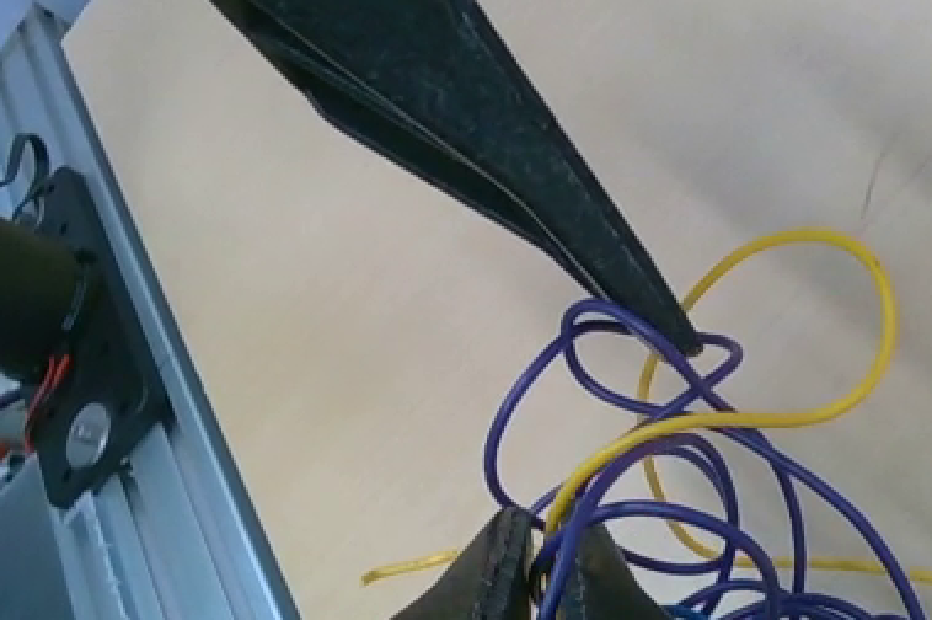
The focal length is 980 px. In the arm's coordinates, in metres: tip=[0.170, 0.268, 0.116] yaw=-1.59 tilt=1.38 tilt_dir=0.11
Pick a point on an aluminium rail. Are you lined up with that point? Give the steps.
Aluminium rail: at (158, 493)
Where the gripper would land if lowered straight down: (546, 526)
Offset right in the picture: about -0.241 m
Offset up in the picture: about 0.085 m
Picture right, in the arm's axes = (cos(yaw), sin(yaw)) = (cos(-1.59), sin(-1.59)) = (-0.019, -1.000)
Picture up, in the arm's axes = (-sin(yaw), cos(yaw)) = (1.000, -0.019)
Move = offset right * picture right + offset up * picture up = -0.241 * (-0.019, -1.000) + 0.085 * (1.000, -0.019) = (0.090, 0.239) m
New position = tip + move = (0.170, 0.268) + (0.090, 0.239) = (0.260, 0.507) m
Length of the move = sqrt(0.090^2 + 0.239^2) = 0.255 m
Lined up (within 0.02 m)? 0.255 >= 0.02, so no
